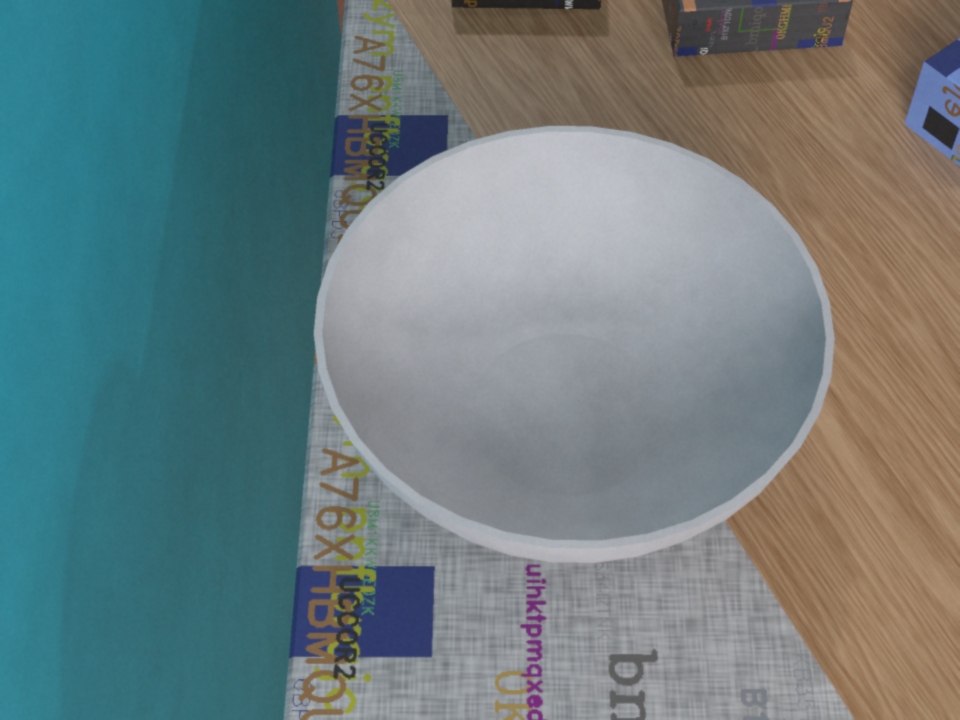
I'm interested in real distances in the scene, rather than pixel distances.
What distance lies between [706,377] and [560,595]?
0.352 ft

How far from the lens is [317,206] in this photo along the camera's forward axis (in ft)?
4.543

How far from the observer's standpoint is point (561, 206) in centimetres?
63.0

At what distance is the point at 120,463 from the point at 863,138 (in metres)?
0.360

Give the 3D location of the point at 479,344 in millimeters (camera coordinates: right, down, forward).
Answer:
(0, -6, 628)

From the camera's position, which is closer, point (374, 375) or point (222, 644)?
point (374, 375)

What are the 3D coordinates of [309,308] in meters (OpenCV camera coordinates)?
(-0.146, -0.044, 1.329)

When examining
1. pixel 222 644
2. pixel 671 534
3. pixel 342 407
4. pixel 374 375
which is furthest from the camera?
pixel 222 644

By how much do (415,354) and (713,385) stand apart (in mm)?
118

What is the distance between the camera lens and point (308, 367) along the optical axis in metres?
1.324

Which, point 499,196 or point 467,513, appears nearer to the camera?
point 467,513

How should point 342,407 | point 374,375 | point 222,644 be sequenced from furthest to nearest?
1. point 222,644
2. point 374,375
3. point 342,407

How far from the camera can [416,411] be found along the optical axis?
23.70 inches

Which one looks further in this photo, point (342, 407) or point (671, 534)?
point (342, 407)

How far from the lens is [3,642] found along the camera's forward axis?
515mm

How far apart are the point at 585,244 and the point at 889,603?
7.31 inches

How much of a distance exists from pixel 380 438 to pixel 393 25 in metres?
0.253

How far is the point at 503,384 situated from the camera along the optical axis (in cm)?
62.0

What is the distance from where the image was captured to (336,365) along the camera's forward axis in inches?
22.31

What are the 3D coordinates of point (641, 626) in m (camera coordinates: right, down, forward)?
(0.059, 0.097, 0.565)

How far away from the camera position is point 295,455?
1.242 meters

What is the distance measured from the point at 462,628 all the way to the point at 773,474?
12.8cm

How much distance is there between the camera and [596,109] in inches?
27.91
